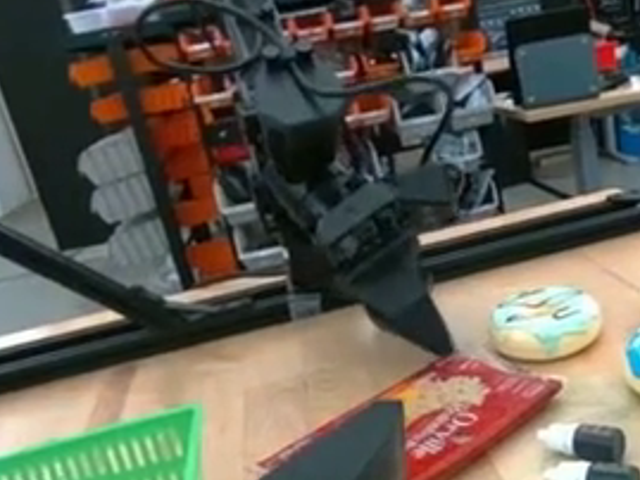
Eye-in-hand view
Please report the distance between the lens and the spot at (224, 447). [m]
0.520 m
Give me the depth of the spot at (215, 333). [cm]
72.9 cm
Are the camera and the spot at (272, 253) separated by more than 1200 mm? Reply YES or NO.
YES
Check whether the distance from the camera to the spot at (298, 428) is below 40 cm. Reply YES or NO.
NO
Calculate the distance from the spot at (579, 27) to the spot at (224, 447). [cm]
201.5 cm
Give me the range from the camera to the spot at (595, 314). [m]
0.521 m
